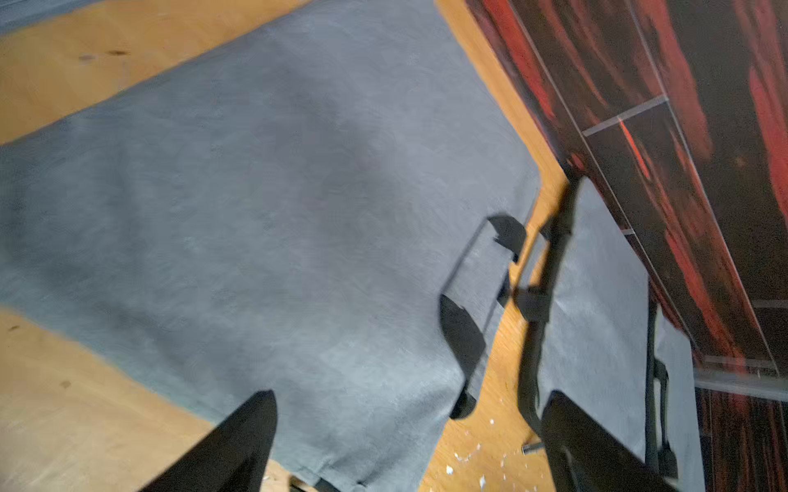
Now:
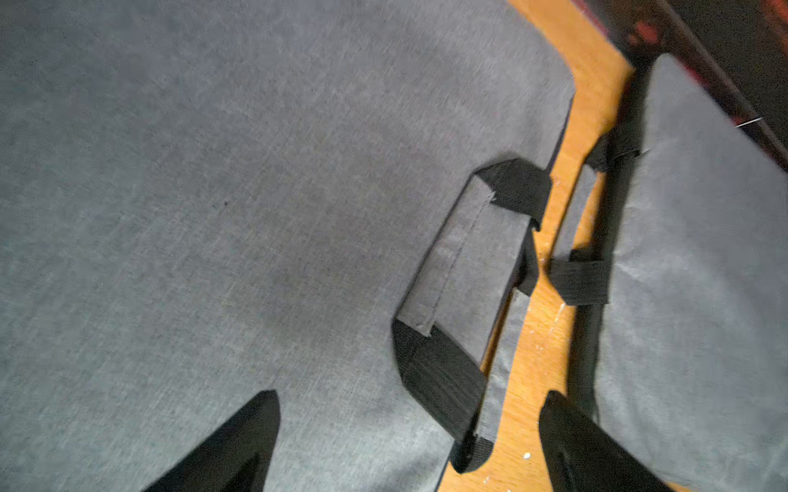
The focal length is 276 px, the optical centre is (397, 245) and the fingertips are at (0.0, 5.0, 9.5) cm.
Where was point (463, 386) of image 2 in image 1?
[474, 347]
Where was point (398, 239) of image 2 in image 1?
[447, 246]
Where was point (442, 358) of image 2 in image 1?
[466, 326]
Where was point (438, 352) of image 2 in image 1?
[464, 321]
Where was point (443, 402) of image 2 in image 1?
[464, 354]
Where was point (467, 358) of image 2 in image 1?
[477, 330]
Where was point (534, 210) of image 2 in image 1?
[516, 249]
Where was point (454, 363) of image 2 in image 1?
[471, 331]
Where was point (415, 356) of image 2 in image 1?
[453, 320]
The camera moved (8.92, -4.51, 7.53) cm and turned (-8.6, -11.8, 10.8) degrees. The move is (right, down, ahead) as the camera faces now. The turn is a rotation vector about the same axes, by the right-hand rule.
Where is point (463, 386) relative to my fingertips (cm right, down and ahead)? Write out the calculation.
Same point in image 1: (474, 347)
Lens distortion: small
Corrected for the turn = (474, 347) rotated by (8.6, 11.8, -10.8) degrees = (550, 287)
Shift in y = 287 - 386 = -99 px
Pixels from centre = 287 - 245 = 42 px
Depth = (focal length * move down - pixels from centre * move ahead) / shift = (276 * (-4.51) - 42 * 7.53) / (-99) = (-1244.76 - 316.26) / (-99) = -1561.02 / (-99) = 15.8 cm
Right of the camera ~ 3.8 cm
Down from the camera ~ 7.5 cm
Offset = (right, down, depth) - fingertips = (3.8, 7.5, 15.8) - (0.0, 5.0, 9.5) = (3.8, 2.5, 6.3) cm
Would the fingertips close on that exact spot? no
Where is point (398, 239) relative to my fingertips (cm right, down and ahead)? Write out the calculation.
Same point in image 1: (447, 246)
Lens distortion: small
Corrected for the turn = (447, 246) rotated by (8.6, 11.8, -10.8) degrees = (505, 187)
Shift in x = 505 - 398 = 107 px
Pixels from centre = 505 - 397 = 108 px
Depth = (focal length * move right - pixels from centre * move ahead) / shift = (276 * 8.92 - 108 * 7.53) / 107 = (2461.92 - 813.24) / 107 = 1648.68 / 107 = 15.4 cm
Right of the camera = (x - centre x) * depth / focal length = (398 - 397) * 15.4 / 276 = 0.1 cm
Down from the camera = (y - centre y) * depth / focal length = (239 - 245) * 15.4 / 276 = -0.3 cm
Offset = (right, down, depth) - fingertips = (0.1, -0.3, 15.4) - (0.0, 5.0, 9.5) = (0.1, -5.3, 5.9) cm
Would the fingertips close on that exact spot? no
